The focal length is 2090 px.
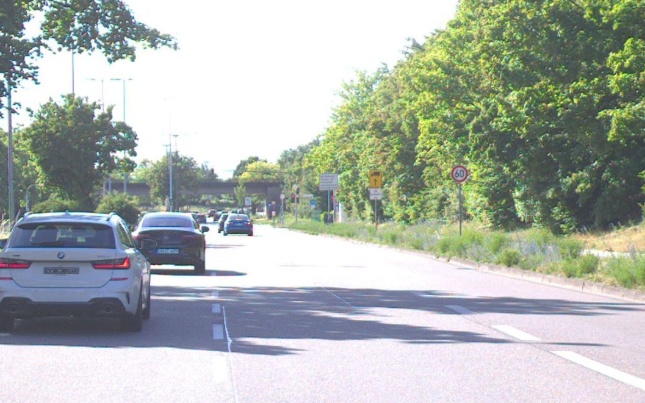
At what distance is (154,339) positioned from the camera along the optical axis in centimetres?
2381

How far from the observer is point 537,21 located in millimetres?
53008

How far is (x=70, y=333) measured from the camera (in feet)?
80.7

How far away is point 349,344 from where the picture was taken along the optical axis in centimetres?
2317

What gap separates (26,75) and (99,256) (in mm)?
11801

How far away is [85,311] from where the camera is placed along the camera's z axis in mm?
24045

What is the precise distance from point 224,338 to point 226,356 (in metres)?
3.00

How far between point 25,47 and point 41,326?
947 centimetres

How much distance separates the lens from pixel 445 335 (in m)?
25.2

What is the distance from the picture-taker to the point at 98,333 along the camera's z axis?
2475cm

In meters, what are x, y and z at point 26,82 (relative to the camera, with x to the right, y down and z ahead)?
(-4.95, -1.98, 35.17)

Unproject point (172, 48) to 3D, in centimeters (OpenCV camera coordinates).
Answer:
(-335, -341, 4713)

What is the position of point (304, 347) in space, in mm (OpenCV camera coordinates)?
(-197, 1570, 22702)

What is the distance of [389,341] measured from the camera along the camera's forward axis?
947 inches

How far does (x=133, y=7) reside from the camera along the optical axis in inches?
1772
